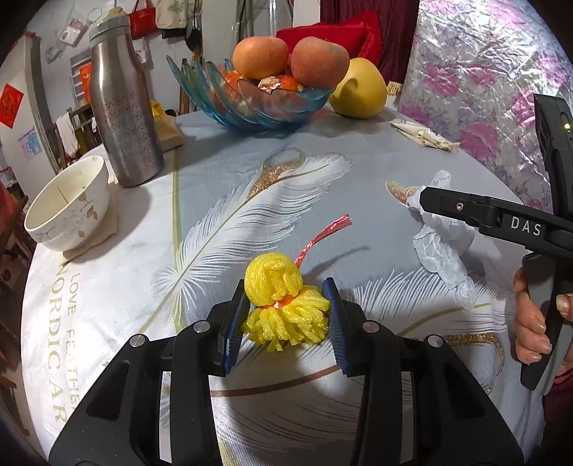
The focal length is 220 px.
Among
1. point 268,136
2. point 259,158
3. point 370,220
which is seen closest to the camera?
point 370,220

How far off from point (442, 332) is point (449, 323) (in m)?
0.011

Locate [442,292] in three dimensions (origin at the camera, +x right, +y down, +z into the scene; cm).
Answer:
(12.4, 5.1, 13.9)

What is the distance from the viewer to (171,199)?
0.202m

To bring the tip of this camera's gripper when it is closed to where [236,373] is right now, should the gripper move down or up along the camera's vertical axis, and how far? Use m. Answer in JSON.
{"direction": "down", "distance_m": 0.046}

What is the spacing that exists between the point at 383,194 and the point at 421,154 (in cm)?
17.1

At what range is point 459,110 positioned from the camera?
39.7 cm

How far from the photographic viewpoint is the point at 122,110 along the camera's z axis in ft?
0.528

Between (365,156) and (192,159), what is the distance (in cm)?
23.1

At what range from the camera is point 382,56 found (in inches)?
21.62

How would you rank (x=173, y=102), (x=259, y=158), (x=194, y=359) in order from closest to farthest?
(x=194, y=359) < (x=259, y=158) < (x=173, y=102)

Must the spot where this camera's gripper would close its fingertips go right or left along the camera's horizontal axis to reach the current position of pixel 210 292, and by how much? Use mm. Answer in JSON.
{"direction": "left", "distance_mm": 51}

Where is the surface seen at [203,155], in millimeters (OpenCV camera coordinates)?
(-111, -97, 266)

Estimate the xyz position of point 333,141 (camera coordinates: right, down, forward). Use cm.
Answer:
(6.8, -12.8, 30.0)

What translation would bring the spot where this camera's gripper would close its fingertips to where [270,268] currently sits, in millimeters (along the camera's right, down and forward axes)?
(-8, -17, -30)

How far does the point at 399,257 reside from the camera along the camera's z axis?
0.163 metres

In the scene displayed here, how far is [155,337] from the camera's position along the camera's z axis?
4.29 inches

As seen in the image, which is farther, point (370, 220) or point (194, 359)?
point (370, 220)

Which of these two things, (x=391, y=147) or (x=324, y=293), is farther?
(x=391, y=147)

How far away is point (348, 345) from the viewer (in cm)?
6.9

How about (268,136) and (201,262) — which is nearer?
(201,262)

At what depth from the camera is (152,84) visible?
4.686 ft

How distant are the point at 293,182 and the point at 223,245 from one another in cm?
10.0

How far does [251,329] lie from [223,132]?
0.311 m

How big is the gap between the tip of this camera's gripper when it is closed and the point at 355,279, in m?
0.052

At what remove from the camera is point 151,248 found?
0.158m

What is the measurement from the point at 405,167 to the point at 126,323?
0.348m
